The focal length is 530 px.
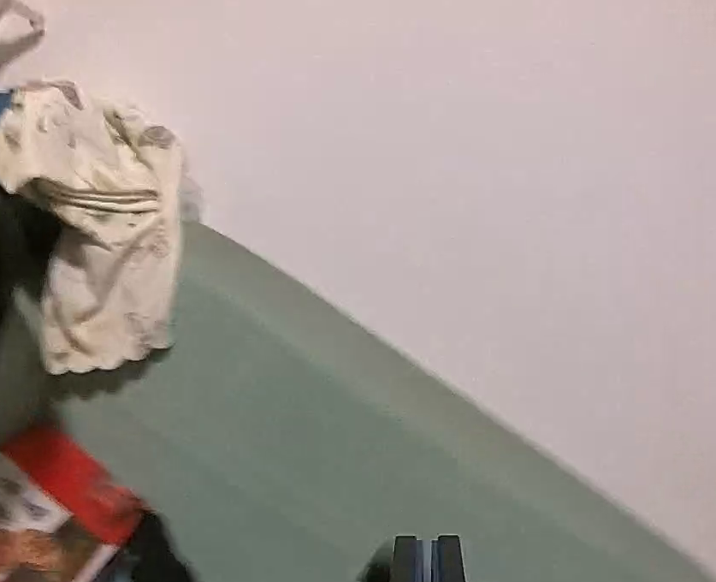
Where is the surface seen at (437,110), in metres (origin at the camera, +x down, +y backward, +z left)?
(-0.241, -0.671, -0.096)

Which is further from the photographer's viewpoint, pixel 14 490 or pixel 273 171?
pixel 273 171

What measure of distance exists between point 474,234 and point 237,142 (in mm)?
336

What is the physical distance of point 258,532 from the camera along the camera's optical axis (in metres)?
0.591

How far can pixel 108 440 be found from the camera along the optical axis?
0.592 m

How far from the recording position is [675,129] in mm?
612

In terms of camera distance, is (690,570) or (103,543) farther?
(690,570)

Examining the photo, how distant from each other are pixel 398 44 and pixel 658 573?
0.835 metres

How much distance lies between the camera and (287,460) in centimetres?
59.6

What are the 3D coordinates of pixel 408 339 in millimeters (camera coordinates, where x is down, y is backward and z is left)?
(62, -682, -65)

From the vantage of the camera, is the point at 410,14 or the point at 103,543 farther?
the point at 410,14

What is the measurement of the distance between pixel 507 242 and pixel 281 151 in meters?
0.317

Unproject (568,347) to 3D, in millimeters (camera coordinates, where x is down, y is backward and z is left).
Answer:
(69, -668, -279)

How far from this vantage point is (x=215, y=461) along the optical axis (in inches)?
23.40

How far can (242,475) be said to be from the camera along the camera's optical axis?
59.4 cm

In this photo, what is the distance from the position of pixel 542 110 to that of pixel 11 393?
734 millimetres

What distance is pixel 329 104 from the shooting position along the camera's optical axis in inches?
26.81

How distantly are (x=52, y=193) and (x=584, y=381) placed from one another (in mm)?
695

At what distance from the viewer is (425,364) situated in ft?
2.236

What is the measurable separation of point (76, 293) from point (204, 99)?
309mm

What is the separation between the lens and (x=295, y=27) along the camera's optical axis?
2.234 ft
